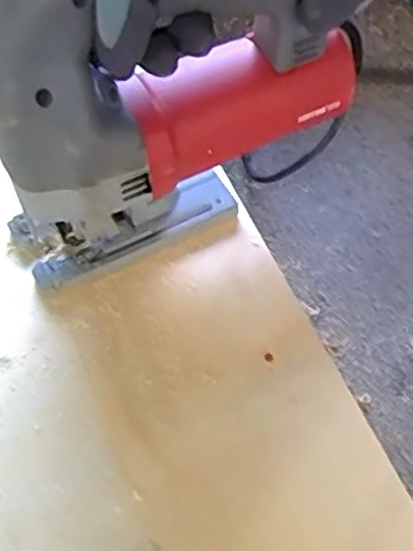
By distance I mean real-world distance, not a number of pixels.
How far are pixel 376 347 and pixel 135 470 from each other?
0.790ft

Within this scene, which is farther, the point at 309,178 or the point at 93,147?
the point at 309,178

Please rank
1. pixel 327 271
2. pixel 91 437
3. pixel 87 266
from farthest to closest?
1. pixel 327 271
2. pixel 87 266
3. pixel 91 437

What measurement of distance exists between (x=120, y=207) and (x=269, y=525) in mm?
211

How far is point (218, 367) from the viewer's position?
1.361 feet

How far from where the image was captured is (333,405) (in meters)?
0.40

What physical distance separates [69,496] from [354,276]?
1.026 feet

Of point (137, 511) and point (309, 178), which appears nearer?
point (137, 511)

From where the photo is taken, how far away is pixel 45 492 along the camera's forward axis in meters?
0.37

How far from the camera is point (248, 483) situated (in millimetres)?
368

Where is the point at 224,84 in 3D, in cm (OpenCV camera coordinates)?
(1.2, -11.9, 41.3)

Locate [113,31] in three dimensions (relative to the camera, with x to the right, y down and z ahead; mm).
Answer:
(-42, -111, 306)

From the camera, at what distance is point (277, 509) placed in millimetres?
360

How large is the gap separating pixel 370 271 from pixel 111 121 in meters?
0.29

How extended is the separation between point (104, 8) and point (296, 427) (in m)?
0.25

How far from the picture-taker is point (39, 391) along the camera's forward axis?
1.335ft

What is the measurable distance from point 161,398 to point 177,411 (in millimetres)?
14

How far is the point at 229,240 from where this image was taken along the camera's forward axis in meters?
0.47

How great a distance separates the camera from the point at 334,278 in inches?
22.08

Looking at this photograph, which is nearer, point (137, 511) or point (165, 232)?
point (137, 511)

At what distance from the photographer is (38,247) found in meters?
0.47

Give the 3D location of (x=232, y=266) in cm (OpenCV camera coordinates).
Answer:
(1.9, -0.6, 46.3)

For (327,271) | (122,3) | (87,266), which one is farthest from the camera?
(327,271)
